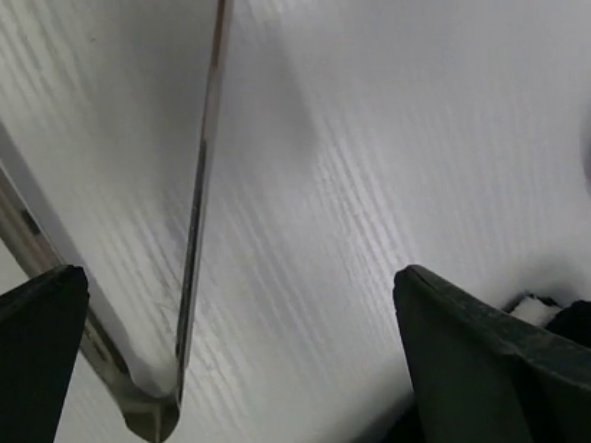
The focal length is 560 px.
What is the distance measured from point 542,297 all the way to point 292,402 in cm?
11.3

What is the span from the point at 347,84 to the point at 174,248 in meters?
0.084

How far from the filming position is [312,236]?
210mm

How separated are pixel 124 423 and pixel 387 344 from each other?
0.373 ft

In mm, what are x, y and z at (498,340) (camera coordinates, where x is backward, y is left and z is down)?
(-95, -33, 19)

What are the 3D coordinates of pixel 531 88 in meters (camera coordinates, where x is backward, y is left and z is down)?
(-0.202, -0.083, -0.047)

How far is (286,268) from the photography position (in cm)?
21.4

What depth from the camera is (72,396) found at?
0.220 m

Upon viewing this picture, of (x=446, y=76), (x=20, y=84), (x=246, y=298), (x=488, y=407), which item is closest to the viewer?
(x=488, y=407)

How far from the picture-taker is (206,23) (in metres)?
0.174

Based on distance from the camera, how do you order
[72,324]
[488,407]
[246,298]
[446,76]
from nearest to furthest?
[488,407] < [72,324] < [446,76] < [246,298]

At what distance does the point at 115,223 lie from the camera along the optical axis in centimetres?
19.5

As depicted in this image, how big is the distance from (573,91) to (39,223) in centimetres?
19.4

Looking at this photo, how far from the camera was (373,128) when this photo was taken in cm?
19.8

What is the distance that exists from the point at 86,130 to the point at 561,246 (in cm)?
18.6

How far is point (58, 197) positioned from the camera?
0.188 metres

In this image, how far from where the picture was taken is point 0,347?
10.1cm

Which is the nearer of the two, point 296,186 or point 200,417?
point 296,186

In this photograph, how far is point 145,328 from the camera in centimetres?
21.3

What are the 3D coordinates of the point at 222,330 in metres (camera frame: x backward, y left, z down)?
(-0.220, 0.029, 0.042)

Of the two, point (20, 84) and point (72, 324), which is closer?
point (72, 324)

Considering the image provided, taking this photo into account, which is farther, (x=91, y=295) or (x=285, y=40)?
(x=91, y=295)

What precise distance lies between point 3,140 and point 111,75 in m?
0.042
